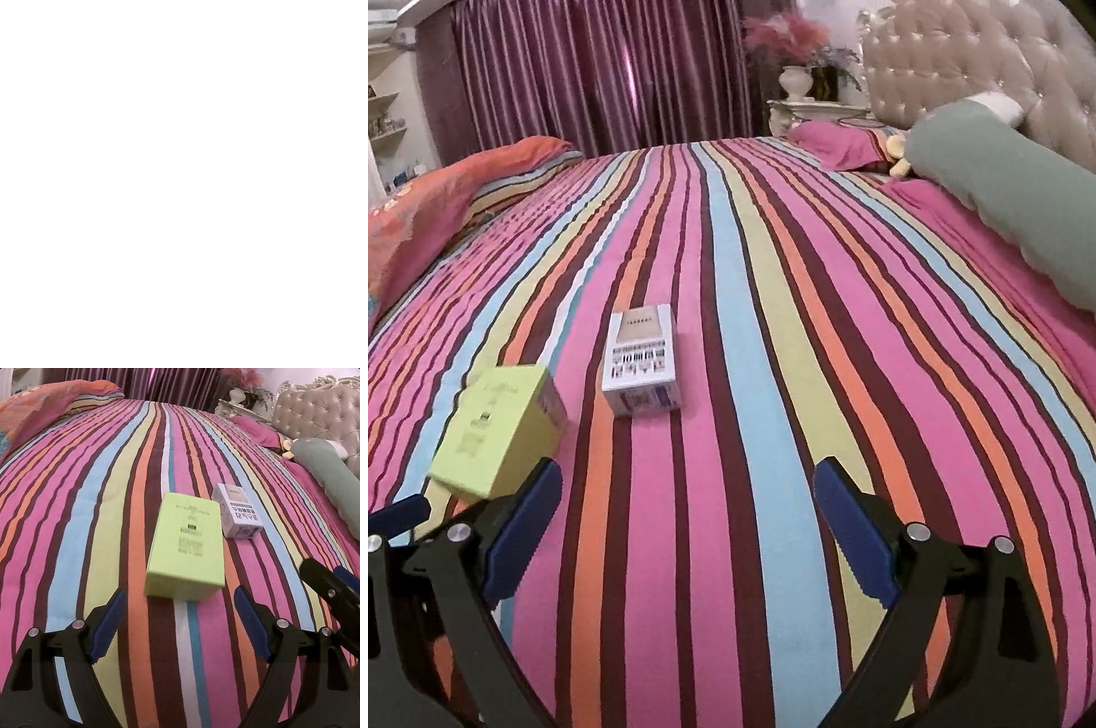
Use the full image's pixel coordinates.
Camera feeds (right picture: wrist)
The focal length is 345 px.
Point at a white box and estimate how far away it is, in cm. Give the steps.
Location: (642, 360)
Endpoints: (602, 365), (674, 358)
Span in the image = √((674 − 602)² + (365 − 358)²) = 72 px
Physical span ≈ 4.8 cm
Distance = focal length × physical span / span in the image = 345 × 4.8 / 72 = 23.0 cm
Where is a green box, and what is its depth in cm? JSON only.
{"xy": [498, 430], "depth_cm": 16.8}
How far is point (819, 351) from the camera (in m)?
0.247
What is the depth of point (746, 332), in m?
0.270
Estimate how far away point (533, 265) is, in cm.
42.4
